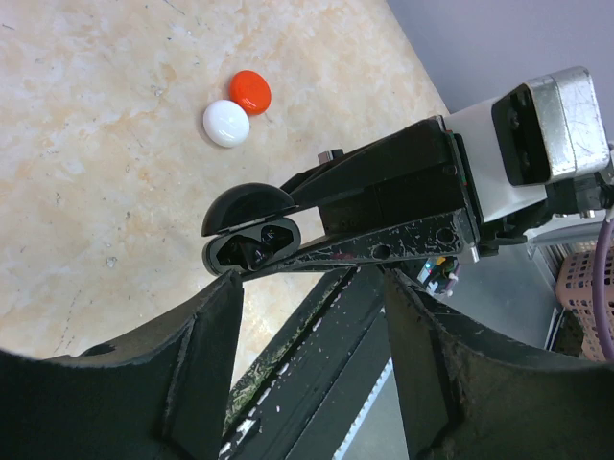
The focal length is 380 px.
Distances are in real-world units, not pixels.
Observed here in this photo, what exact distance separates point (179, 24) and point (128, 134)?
0.14 meters

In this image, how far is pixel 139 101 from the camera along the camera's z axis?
0.35m

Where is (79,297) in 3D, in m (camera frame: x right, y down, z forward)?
(-0.188, 0.054, 0.299)

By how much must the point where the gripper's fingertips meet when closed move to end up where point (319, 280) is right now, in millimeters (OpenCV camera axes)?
(9, 40, 299)

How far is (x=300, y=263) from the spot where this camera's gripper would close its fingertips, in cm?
4.6

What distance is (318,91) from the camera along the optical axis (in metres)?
0.49

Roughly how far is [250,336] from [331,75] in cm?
36.0

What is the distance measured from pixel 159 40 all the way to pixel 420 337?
39.8cm

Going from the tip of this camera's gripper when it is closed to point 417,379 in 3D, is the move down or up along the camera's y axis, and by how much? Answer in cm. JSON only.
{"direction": "down", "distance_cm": 2.1}

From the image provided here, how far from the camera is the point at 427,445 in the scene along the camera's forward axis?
0.09 meters

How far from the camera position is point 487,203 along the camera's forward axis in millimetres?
190

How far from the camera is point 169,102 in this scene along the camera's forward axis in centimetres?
37.0

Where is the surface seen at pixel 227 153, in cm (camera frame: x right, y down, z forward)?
(-9.0, -8.2, 40.0)

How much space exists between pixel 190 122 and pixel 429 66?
511mm

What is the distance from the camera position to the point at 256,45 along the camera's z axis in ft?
1.46

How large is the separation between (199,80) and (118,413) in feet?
1.30

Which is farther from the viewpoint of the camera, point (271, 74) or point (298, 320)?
point (271, 74)

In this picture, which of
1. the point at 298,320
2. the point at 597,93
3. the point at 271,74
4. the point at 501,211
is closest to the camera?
the point at 501,211

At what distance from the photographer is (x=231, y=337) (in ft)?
0.42

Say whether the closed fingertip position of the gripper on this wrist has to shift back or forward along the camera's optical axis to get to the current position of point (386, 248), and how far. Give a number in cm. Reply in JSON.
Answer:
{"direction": "forward", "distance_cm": 4.3}

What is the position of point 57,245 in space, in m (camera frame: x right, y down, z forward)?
(-0.203, 0.012, 0.296)

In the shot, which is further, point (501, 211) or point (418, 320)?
point (501, 211)

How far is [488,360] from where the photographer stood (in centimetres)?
6.3

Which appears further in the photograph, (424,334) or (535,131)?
(535,131)

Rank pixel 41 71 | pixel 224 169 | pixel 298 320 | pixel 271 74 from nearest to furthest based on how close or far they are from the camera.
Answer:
1. pixel 41 71
2. pixel 224 169
3. pixel 298 320
4. pixel 271 74

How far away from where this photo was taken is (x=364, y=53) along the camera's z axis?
56.4cm

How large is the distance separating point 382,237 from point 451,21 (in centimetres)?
60.4
